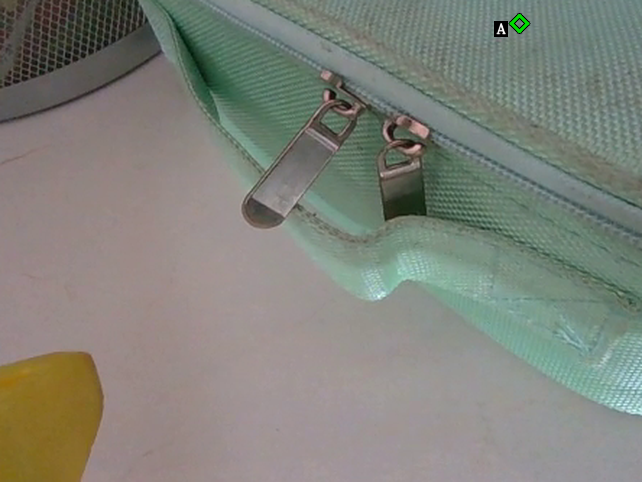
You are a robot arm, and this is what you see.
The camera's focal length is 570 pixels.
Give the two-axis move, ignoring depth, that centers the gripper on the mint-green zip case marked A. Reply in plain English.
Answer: About 2.9 centimeters to the right and 4.9 centimeters up.
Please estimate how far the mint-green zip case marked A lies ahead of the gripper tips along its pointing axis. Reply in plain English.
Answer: 5.0 centimeters along the approach axis.
